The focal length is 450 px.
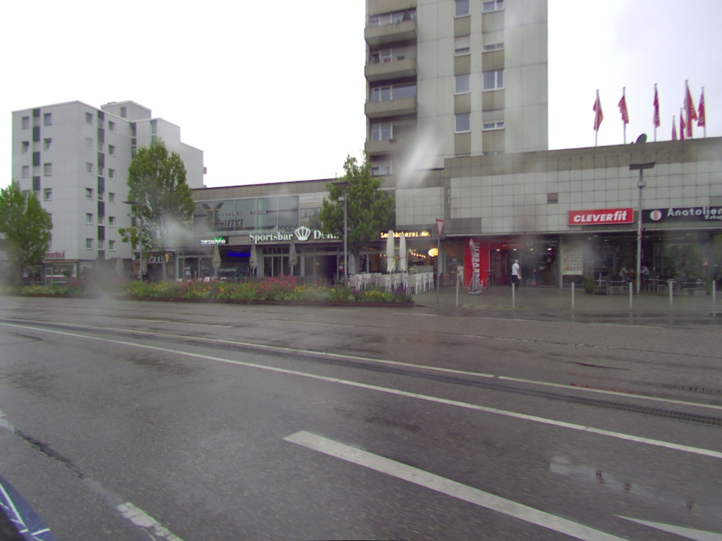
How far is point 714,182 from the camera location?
23109 mm

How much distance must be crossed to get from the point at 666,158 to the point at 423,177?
533 inches

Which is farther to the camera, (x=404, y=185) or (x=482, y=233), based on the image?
(x=404, y=185)

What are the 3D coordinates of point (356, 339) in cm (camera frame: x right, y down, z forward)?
(-10, 146, 976)

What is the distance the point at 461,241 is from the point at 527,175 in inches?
250

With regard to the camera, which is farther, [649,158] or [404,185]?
[404,185]

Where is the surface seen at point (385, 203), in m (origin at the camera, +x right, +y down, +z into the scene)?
(1.56, -4.21, 29.06)

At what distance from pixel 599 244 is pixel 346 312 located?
2193cm

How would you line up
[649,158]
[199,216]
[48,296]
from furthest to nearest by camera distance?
[199,216]
[48,296]
[649,158]

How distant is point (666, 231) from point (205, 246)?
3078 centimetres

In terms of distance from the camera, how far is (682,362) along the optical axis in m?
7.11

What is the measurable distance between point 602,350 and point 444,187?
66.5 feet

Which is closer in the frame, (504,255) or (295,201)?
(504,255)

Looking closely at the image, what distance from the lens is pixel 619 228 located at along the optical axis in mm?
24447

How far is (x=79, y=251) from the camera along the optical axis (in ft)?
162

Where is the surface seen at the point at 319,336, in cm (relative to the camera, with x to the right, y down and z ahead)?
(-93, 143, 1012)

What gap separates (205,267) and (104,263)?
2297cm

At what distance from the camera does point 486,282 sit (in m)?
27.5

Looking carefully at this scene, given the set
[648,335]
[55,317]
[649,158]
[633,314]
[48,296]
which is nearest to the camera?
[648,335]

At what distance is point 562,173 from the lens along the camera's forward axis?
2528 cm

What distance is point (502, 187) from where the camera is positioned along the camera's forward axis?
26.2 meters

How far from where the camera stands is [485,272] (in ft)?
89.9

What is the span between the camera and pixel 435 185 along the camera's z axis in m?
30.0
